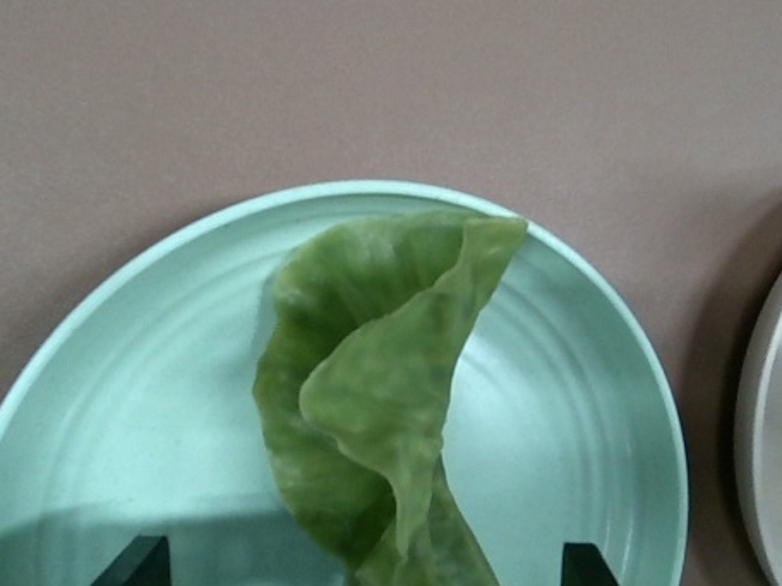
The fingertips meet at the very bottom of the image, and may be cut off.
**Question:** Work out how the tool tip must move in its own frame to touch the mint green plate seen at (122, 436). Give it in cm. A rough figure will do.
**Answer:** 6 cm left, 3 cm up and 1 cm forward

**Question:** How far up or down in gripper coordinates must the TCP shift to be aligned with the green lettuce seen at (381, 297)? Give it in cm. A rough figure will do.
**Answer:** 7 cm up

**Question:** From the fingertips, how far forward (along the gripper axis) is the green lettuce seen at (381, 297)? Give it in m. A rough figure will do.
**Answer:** approximately 0.02 m

